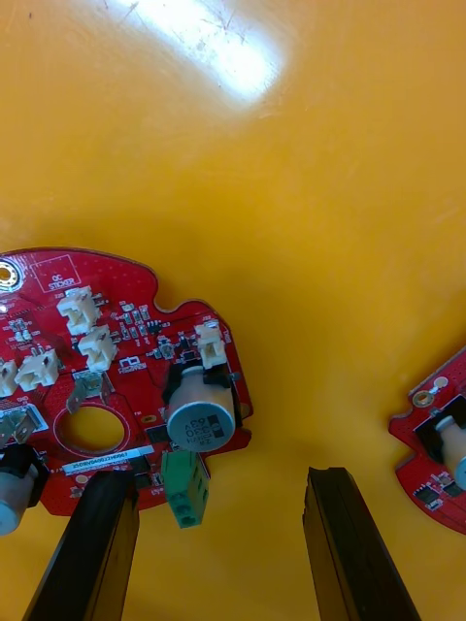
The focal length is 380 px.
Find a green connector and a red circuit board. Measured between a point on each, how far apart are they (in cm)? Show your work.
Green connector: pixel (186, 486), depth ≈ 10.3 cm
Red circuit board: pixel (136, 380), depth ≈ 10.3 cm
Offset in the image plane ≈ 3.2 cm
Depth offset = 10.3 - 10.3 = 0.0 cm
Distance = √(offset in the image plane² + depth offset²) = √(3.2² + 0.0²) = 3.2 cm
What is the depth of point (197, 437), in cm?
9.1
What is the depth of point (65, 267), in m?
0.087
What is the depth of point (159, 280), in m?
0.103
